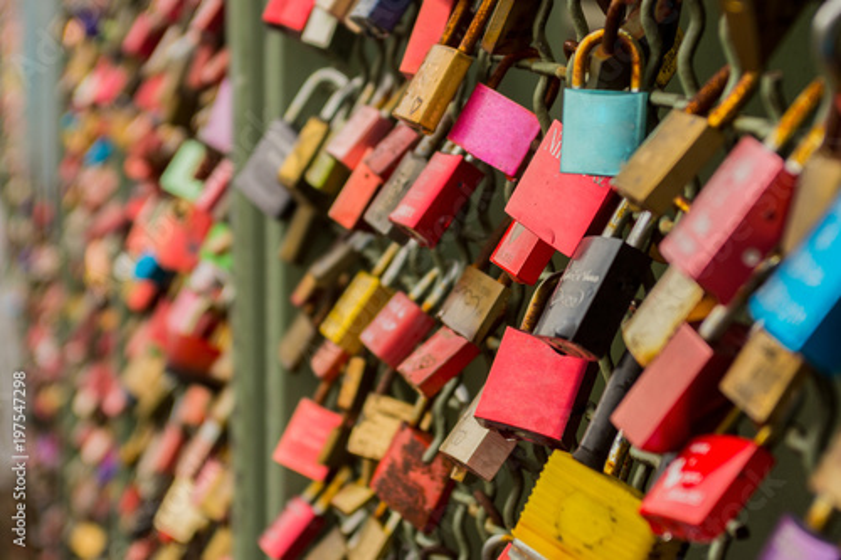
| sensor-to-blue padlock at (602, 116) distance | 18.9 inches |
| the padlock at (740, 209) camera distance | 16.6 inches |
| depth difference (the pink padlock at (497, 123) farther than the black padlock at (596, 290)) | 3.2 inches |
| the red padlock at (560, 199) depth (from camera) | 20.1 inches |
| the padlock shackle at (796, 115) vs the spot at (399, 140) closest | The padlock shackle at (796, 115) |
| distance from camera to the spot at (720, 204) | 16.8 inches |
